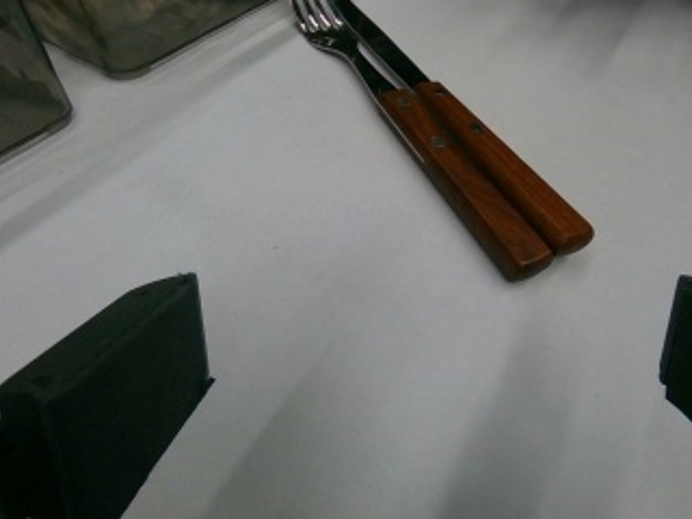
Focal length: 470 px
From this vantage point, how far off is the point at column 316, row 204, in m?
around 0.166 metres
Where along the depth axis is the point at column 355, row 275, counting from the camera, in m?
around 0.149 metres
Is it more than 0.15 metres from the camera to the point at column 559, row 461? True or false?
false
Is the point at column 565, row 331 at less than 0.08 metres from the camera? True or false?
false
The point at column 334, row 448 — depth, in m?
around 0.117 metres
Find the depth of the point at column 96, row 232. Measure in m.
around 0.155 metres
